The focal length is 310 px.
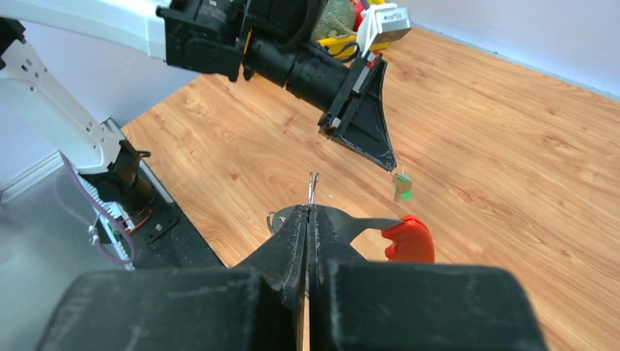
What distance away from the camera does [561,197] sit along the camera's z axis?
0.488 metres

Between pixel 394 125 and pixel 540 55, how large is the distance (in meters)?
0.340

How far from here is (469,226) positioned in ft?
1.601

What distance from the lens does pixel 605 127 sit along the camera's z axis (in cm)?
54.3

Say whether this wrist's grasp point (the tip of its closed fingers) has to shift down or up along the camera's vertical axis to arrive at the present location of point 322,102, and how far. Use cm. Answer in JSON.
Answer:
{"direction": "up", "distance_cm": 9.6}

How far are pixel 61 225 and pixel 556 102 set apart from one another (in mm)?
998

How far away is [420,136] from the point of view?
599 millimetres

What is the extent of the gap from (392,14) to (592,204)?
0.430 metres

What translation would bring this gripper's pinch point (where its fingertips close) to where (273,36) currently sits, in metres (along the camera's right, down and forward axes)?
(-0.028, -0.156, 0.167)

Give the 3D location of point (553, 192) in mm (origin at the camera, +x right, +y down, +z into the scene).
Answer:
(392, 30, 494)

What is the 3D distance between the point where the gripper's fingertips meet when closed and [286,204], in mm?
418

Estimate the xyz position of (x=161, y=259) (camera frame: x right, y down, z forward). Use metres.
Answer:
(-0.251, 0.148, 0.540)

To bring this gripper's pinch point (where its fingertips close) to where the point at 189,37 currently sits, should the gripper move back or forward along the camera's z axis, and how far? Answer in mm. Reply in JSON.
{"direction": "forward", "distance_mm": 148}

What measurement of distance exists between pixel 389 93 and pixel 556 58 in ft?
1.084

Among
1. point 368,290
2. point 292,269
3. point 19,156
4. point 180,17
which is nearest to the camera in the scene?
point 368,290

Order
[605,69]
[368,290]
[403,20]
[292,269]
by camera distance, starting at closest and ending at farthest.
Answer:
[368,290]
[292,269]
[403,20]
[605,69]

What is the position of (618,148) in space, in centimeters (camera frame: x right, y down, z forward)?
(51.8, -4.3, 51.8)

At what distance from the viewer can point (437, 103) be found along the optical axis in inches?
25.09

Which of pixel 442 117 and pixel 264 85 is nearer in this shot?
pixel 442 117

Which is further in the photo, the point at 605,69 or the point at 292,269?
the point at 605,69

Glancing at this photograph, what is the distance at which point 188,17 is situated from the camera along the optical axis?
0.290 meters

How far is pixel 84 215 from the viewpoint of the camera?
634 millimetres

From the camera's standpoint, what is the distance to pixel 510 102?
1.993ft

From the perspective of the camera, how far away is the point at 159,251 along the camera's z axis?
550 millimetres

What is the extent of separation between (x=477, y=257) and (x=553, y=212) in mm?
143

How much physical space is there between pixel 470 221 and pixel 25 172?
3.072ft
